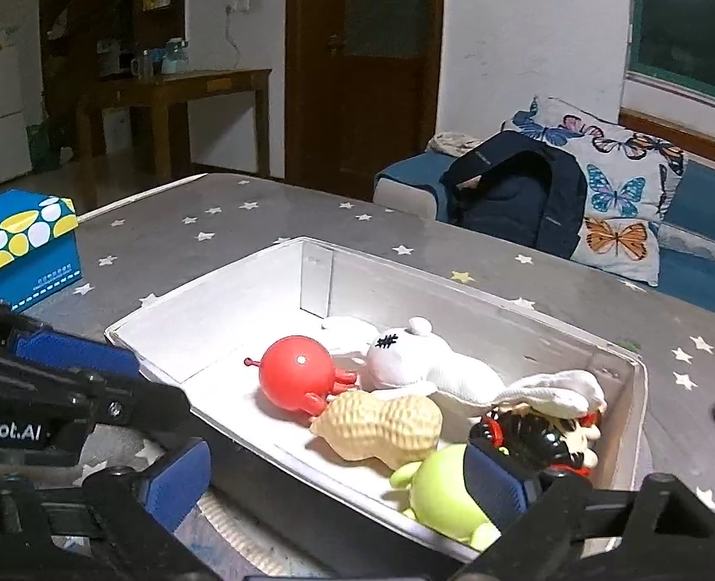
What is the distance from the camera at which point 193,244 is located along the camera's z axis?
545 millimetres

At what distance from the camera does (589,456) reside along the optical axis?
23.2cm

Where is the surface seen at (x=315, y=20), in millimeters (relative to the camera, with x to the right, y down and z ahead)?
(-203, -1413, 2222)

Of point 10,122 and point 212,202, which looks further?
point 10,122

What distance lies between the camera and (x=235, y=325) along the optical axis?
35.5cm

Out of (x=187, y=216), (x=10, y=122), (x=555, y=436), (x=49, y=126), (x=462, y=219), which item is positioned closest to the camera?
(x=555, y=436)

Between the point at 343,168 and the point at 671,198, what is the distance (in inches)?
69.02

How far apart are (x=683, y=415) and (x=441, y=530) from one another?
255 millimetres

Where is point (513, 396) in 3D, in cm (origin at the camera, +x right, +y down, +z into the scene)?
(8.4, 5.5, 24.3)

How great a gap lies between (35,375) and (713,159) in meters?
2.271

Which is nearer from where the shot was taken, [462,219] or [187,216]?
[187,216]

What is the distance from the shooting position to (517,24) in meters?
1.681

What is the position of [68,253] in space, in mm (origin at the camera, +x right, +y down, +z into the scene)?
(-298, -44, 434)

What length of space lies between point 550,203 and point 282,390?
111.5 centimetres

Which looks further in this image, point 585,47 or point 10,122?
point 10,122

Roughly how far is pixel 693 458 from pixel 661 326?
19.7 cm

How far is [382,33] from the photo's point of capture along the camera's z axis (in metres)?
2.201

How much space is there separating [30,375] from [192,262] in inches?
16.16

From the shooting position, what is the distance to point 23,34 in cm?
313.6

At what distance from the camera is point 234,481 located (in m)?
0.218

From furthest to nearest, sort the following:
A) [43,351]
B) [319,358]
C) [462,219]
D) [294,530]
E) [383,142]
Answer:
[383,142] → [462,219] → [319,358] → [294,530] → [43,351]

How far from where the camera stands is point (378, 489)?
0.249 m

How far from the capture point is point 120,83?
206.0cm
